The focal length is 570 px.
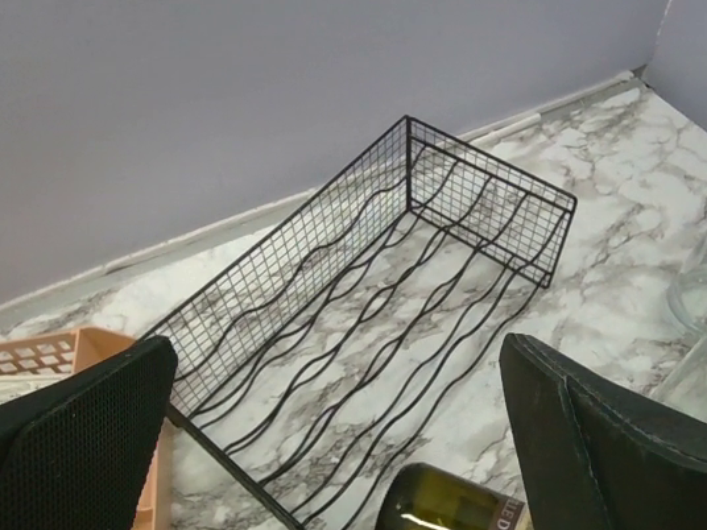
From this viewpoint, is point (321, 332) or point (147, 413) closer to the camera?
point (147, 413)

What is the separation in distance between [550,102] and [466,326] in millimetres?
412

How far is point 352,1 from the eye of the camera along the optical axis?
588 millimetres

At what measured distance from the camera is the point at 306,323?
2.050ft

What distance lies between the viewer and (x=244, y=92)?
609mm

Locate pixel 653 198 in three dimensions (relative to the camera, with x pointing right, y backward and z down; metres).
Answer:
(0.376, -0.706, -0.083)

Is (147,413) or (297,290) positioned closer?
(147,413)

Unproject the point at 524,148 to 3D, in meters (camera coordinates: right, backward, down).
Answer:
(0.232, -0.774, -0.159)

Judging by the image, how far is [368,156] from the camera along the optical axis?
0.75 meters

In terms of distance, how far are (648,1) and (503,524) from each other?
749mm

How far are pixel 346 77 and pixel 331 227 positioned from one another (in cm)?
17.7

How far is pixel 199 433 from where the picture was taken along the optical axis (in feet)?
1.70

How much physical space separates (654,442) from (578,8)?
785 mm

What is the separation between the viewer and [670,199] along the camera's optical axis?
2.303ft

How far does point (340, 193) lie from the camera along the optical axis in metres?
0.74

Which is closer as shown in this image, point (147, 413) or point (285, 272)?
point (147, 413)

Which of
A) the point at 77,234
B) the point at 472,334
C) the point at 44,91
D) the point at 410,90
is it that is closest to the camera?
the point at 44,91

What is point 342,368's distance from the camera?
0.59 metres

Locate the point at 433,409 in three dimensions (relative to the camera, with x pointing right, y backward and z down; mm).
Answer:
(78, -553, 141)

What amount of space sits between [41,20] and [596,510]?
546mm

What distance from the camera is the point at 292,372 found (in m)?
0.59

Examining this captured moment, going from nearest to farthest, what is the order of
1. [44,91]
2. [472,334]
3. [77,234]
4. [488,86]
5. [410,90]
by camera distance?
1. [44,91]
2. [472,334]
3. [77,234]
4. [410,90]
5. [488,86]

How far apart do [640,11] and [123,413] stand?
35.08 inches
